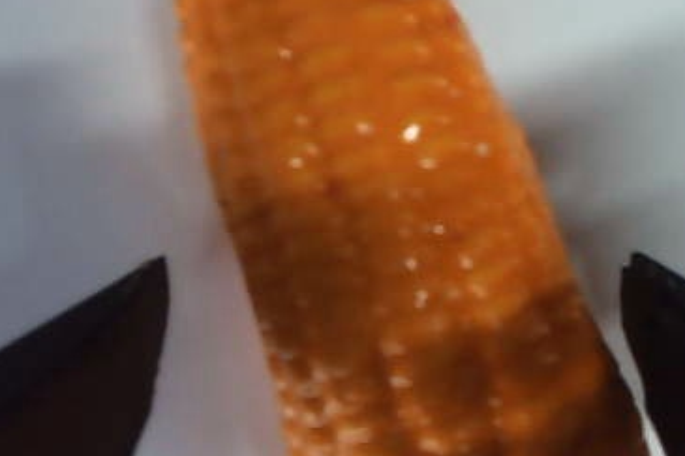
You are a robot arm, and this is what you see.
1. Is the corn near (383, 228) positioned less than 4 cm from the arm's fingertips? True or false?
true
